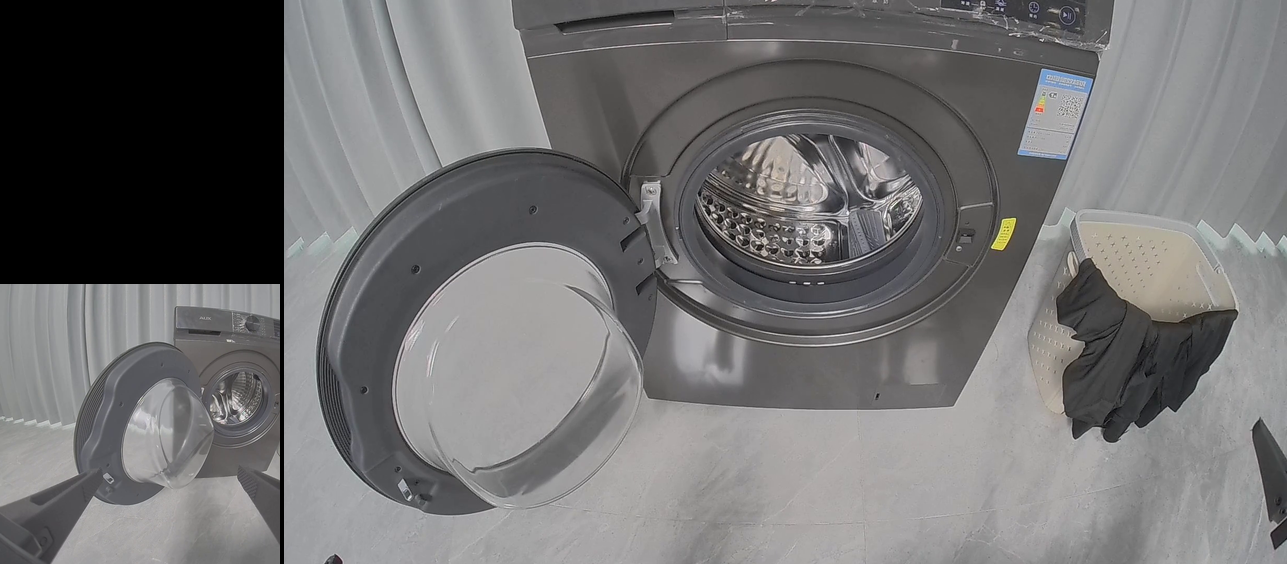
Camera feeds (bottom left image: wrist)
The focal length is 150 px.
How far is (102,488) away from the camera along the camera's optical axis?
0.958ft

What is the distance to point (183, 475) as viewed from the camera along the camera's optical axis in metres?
0.322

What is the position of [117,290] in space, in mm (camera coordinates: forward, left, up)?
(766, 204, 921)

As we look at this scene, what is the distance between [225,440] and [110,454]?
1.848 feet

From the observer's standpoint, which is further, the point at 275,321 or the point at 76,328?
the point at 76,328

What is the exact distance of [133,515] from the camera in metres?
0.648

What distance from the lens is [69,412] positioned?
52.21 inches

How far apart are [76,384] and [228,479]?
1288 millimetres

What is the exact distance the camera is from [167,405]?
0.290 meters

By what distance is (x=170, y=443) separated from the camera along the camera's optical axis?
0.944 feet

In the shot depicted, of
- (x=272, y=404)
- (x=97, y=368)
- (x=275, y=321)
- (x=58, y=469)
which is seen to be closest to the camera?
(x=275, y=321)

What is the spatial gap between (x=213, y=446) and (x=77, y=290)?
4.540 feet

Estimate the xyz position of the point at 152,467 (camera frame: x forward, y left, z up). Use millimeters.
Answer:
(294, -24, -88)

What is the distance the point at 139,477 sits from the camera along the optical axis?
32.8 cm

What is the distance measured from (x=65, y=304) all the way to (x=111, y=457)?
1.215 metres

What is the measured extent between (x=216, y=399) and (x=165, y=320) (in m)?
0.636

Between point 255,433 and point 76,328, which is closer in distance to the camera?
point 255,433

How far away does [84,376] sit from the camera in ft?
3.497

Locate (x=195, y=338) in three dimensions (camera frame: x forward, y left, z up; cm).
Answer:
(43.0, -19.1, 30.5)

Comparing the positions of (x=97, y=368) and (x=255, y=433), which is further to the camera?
(x=97, y=368)

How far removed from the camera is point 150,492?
43.0 centimetres

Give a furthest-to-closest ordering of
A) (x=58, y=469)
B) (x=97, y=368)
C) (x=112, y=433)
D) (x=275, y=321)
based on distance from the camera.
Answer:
1. (x=97, y=368)
2. (x=58, y=469)
3. (x=275, y=321)
4. (x=112, y=433)

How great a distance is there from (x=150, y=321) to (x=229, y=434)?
90.4 cm
